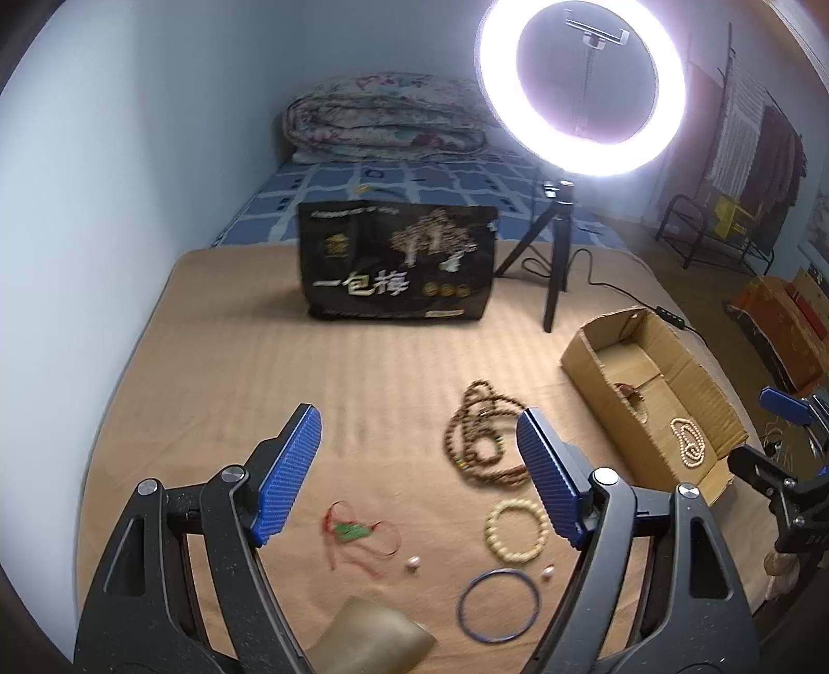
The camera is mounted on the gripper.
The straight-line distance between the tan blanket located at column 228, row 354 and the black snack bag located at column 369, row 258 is 212 millimeters.
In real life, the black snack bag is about 233 millimeters long.
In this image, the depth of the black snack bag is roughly 370 millimeters.
